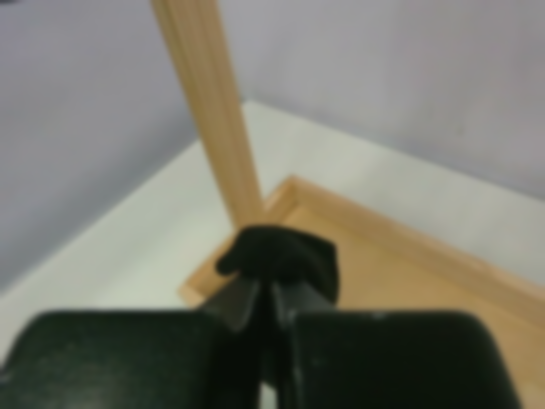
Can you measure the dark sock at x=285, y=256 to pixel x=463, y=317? 7.7cm
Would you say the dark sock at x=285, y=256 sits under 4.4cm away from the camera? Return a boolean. False
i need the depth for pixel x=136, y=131 64.9cm
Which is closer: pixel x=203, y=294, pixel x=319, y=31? Pixel x=203, y=294
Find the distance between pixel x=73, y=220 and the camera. 61.7cm
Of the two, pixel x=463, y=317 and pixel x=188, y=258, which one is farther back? Pixel x=188, y=258
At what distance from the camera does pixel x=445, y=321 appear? 3.3cm
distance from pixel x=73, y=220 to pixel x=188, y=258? 27.8cm
